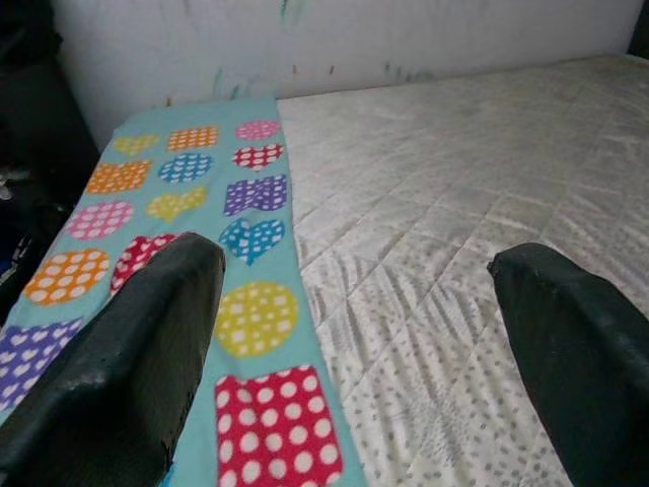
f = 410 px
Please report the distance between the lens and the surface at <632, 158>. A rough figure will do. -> 88cm
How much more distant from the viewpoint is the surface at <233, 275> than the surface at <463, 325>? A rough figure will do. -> 11cm
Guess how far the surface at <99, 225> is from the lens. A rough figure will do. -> 81cm
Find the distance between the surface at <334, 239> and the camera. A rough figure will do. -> 73cm
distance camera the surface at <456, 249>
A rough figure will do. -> 68cm
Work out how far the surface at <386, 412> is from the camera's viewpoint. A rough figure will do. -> 47cm
